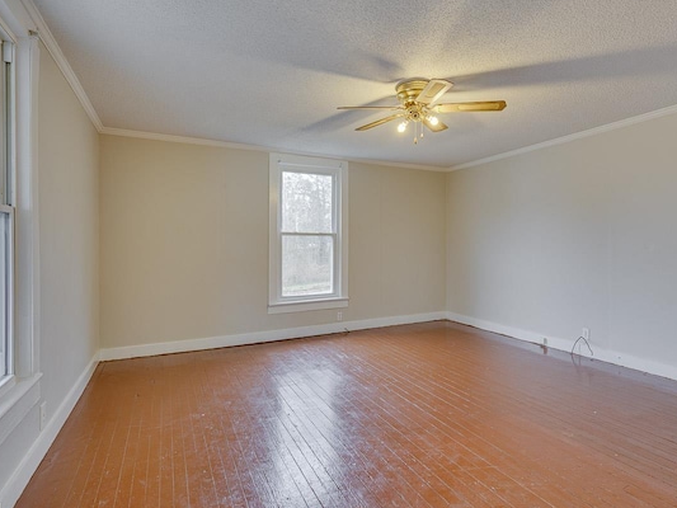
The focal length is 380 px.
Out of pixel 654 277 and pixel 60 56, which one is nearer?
pixel 60 56

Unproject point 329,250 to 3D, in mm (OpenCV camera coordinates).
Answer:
(-117, -45, 5298)

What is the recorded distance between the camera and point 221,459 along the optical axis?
7.34ft

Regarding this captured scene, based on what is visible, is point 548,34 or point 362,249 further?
point 362,249

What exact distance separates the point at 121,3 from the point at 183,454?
8.16 feet

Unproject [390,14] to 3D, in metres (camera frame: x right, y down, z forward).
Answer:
(0.28, -1.27, 2.00)

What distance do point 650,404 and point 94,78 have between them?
4.87 meters

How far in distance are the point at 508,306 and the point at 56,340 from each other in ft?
15.9

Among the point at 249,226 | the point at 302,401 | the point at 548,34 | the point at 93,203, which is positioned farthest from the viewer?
the point at 249,226

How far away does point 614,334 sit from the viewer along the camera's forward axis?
3836 millimetres

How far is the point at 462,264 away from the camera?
19.1 feet

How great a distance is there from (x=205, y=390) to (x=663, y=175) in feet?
15.0

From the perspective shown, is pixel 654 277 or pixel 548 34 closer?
pixel 548 34

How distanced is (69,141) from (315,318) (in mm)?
3333

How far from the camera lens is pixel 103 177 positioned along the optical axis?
13.3ft

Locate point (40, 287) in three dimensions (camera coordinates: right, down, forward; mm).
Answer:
(-1633, 184, 2129)

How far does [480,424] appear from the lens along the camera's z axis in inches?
103

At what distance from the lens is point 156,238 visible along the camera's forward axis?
4.29 metres

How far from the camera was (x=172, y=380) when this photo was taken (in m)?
3.50

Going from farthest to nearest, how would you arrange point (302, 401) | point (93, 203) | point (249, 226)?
point (249, 226)
point (93, 203)
point (302, 401)

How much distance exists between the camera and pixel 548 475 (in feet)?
6.69

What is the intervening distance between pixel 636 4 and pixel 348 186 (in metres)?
3.72

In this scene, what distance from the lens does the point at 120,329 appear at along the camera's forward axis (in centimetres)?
415
